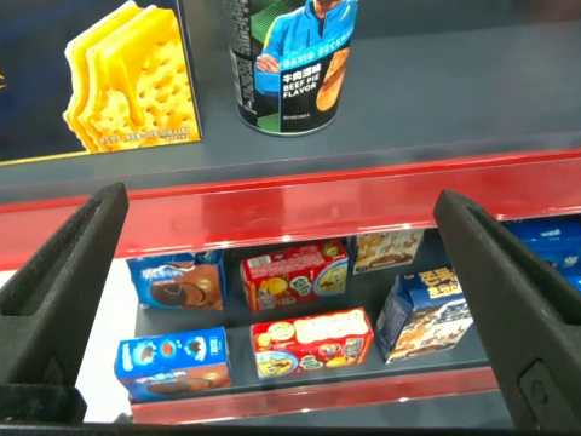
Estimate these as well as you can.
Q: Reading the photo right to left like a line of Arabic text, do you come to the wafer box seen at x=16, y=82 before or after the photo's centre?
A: after
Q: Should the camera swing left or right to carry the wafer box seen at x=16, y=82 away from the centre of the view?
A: right
